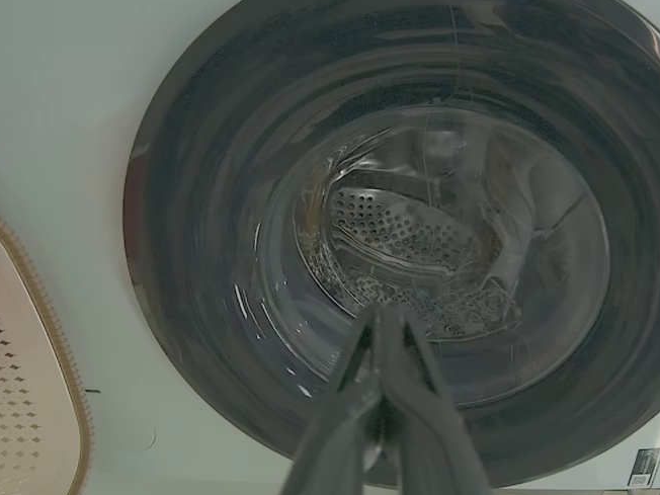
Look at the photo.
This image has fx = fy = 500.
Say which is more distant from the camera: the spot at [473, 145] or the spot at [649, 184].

The spot at [473, 145].

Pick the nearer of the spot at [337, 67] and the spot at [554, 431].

The spot at [337, 67].

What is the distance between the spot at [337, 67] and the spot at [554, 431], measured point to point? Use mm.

371 millimeters.

